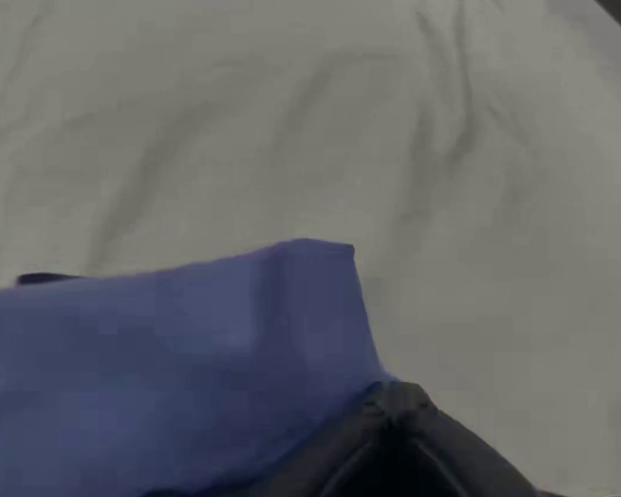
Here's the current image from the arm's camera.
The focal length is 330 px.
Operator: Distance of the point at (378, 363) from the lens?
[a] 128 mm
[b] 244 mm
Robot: a
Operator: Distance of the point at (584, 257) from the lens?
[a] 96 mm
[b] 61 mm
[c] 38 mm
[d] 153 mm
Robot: d
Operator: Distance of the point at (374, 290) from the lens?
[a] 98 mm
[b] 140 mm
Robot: b
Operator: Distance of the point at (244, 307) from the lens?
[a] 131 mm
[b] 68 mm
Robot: a
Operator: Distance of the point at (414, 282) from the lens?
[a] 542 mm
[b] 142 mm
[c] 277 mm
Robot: b
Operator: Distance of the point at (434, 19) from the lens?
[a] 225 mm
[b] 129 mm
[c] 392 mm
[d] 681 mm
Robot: a
